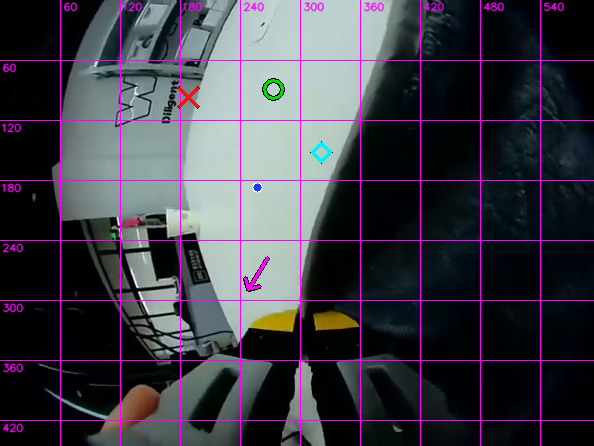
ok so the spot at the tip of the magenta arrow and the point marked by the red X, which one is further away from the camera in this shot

The point marked by the red X

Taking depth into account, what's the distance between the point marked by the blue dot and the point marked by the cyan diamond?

8.5 centimetres

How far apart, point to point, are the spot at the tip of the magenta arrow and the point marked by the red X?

242.9 centimetres

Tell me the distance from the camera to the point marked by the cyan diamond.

11.3 centimetres

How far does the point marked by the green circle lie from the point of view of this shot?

15.2 centimetres

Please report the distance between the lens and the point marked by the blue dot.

17.9 centimetres

